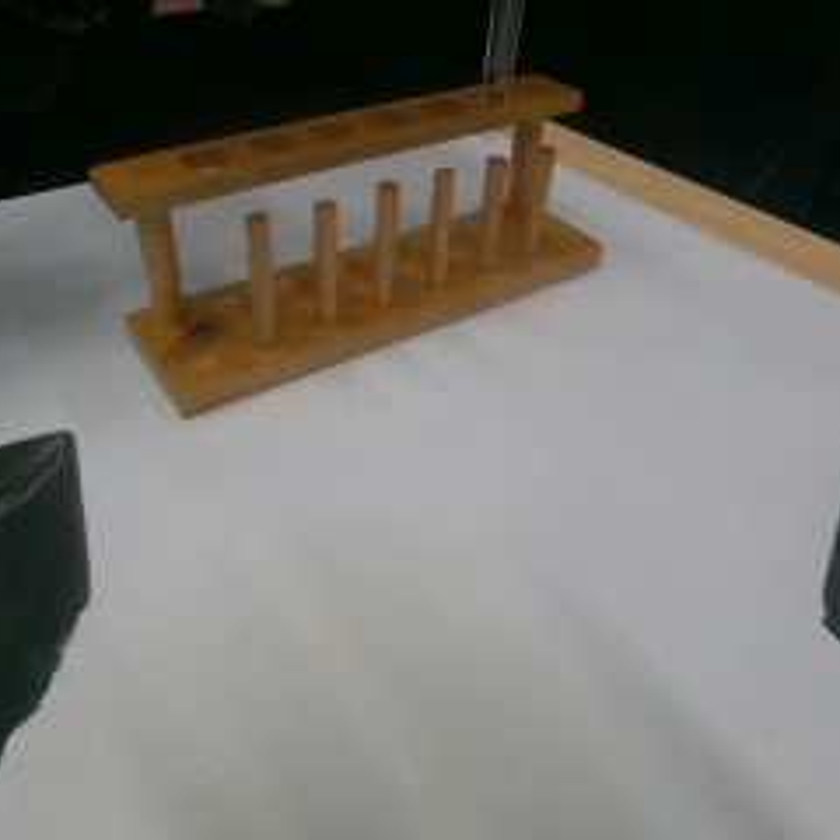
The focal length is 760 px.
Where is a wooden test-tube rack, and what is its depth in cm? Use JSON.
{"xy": [232, 341], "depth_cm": 33.3}
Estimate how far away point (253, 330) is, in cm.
34.0
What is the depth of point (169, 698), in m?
0.220
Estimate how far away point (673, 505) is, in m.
0.281
